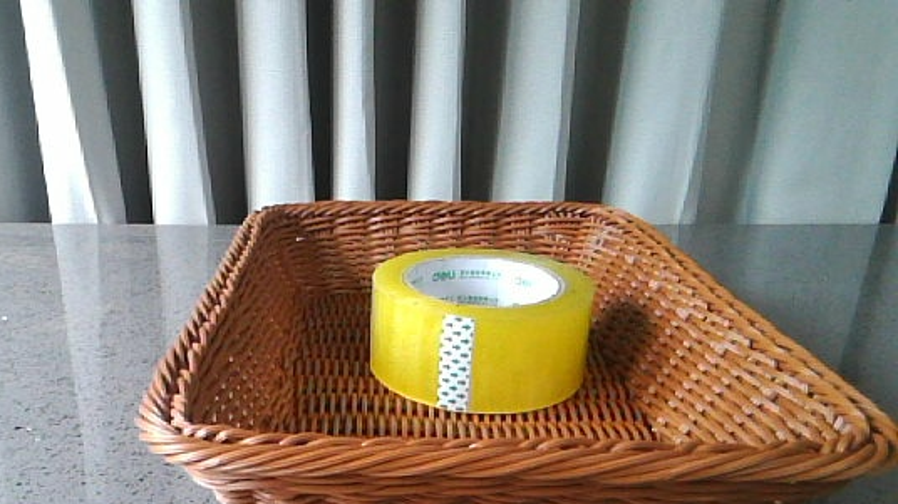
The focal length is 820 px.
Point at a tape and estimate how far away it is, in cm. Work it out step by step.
Location: (479, 330)
Edges: (371, 324), (587, 336)
Size in pixels = sqrt((587 - 371)**2 + (336 - 324)**2) = 216 px
Real size ~ 10.6 cm
Depth = focal length * real size / size in pixels = 820 * 10.6 / 216 = 40.2 cm
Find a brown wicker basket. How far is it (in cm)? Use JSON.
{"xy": [706, 426], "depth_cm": 34.6}
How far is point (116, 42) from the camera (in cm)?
72.7
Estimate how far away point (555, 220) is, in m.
0.540
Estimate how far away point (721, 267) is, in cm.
64.9
